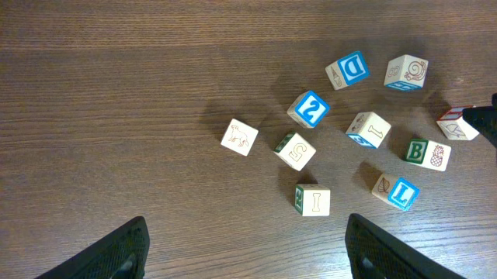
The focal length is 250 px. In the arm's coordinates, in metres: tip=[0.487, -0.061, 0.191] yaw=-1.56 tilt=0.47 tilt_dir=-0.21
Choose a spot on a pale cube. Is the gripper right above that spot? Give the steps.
Pale cube: at (311, 193)
Spot straight below the gripper: (229, 168)
Gap right in the image ~ 0.089 m
Gap up in the image ~ -0.024 m
Image right, in the arm's axes = (cos(yaw), sin(yaw)) = (cos(-1.56), sin(-1.56)) = (0.011, -1.000)
Image up, in the arm's axes = (-sin(yaw), cos(yaw)) = (1.000, 0.011)
Move = gap right * image right + gap up * image up = 0.089 * (0.011, -1.000) + (-0.024) * (1.000, 0.011) = (-0.023, -0.089) m
New position = tip + move = (0.487, -0.061) + (-0.023, -0.089) = (0.464, -0.150) m
Length of the move = sqrt((-0.023)**2 + (-0.089)**2) = 0.092 m
Lined up (within 0.02 m)? 0.092 >= 0.02, so no
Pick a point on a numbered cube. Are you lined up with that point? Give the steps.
Numbered cube: at (293, 149)
Spot straight below the gripper: (229, 168)
Gap right in the image ~ 0.067 m
Gap up in the image ~ 0.023 m
Image right, in the arm's axes = (cos(yaw), sin(yaw)) = (cos(-1.56), sin(-1.56)) = (0.011, -1.000)
Image up, in the arm's axes = (-sin(yaw), cos(yaw)) = (1.000, 0.011)
Move = gap right * image right + gap up * image up = 0.067 * (0.011, -1.000) + 0.023 * (1.000, 0.011) = (0.024, -0.067) m
New position = tip + move = (0.487, -0.061) + (0.024, -0.067) = (0.511, -0.128) m
Length of the move = sqrt(0.024**2 + (-0.067)**2) = 0.071 m
Lined up (within 0.02 m)? 0.071 >= 0.02, so no
